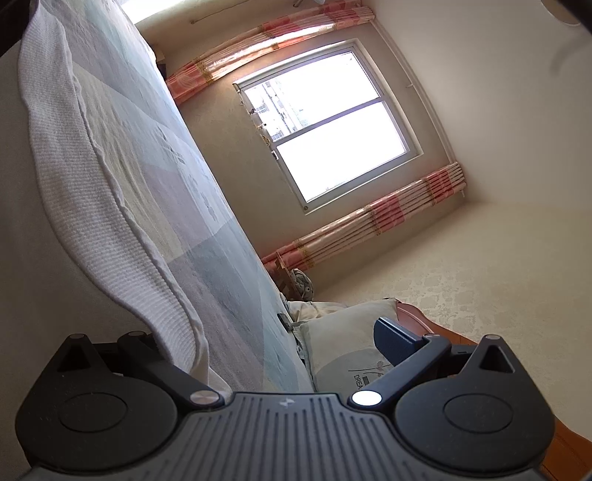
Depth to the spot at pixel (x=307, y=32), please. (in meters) Around 1.960 meters
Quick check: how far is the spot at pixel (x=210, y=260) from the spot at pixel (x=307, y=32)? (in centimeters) Around 256.7 centimeters
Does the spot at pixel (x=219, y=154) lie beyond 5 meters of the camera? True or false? False
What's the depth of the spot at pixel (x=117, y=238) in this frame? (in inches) Around 4.3 inches
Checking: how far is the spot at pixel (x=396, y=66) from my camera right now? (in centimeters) Around 222.6 centimeters
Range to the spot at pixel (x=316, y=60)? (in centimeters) Around 225.5 centimeters
